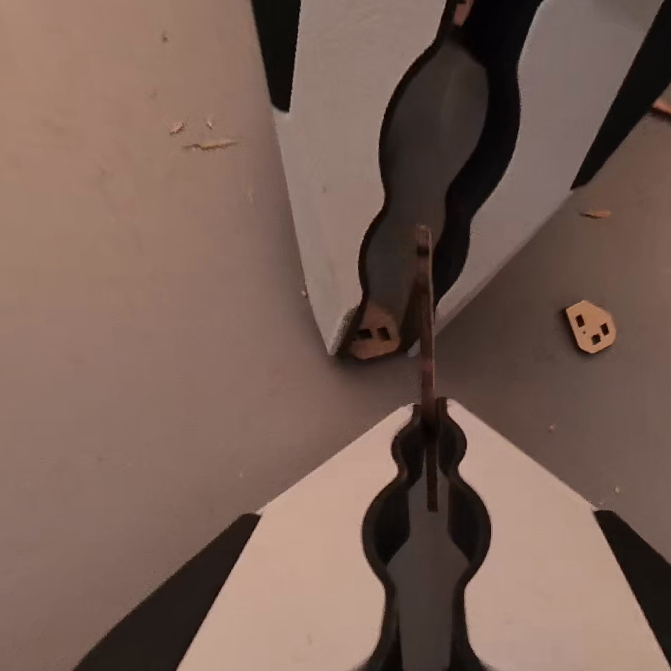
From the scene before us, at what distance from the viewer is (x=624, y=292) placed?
20.8 cm

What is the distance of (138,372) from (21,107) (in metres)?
0.07

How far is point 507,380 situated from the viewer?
18.7 cm

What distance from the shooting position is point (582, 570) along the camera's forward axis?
7.3 centimetres

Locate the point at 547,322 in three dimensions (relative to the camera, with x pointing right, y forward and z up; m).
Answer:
(0.077, 0.196, 0.003)

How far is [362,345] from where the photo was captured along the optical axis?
0.557ft

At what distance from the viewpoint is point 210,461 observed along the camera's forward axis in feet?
0.52

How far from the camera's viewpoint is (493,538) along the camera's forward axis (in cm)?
8.2

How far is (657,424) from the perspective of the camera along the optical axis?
7.97 inches

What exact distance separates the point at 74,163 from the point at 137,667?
130mm

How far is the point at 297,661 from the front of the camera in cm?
6.5

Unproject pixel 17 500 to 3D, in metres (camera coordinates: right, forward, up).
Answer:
(-0.075, 0.146, -0.042)

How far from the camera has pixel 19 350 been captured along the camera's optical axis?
0.15m

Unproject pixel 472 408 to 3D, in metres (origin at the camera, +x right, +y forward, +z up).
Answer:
(0.047, 0.182, -0.026)
